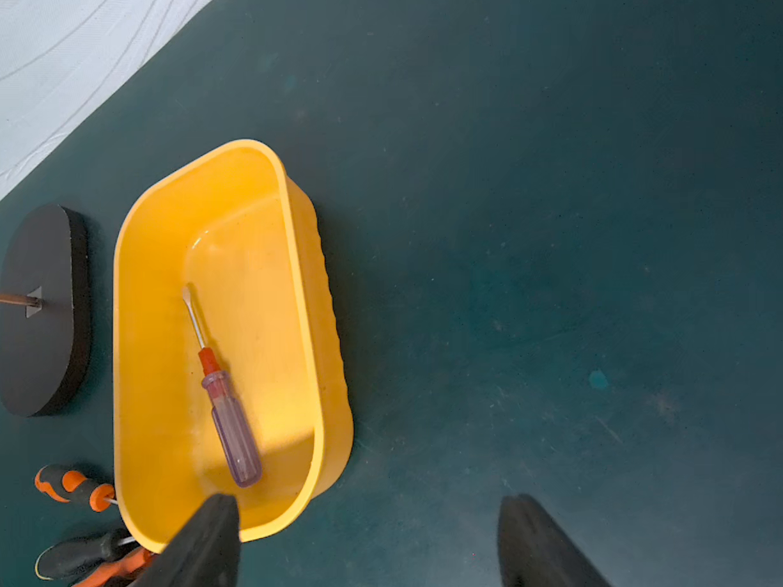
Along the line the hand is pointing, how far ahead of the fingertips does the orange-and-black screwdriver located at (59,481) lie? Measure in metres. 0.202 metres
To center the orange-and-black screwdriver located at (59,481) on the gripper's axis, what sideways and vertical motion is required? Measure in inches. Left by 10.3 inches; down by 9.2 inches
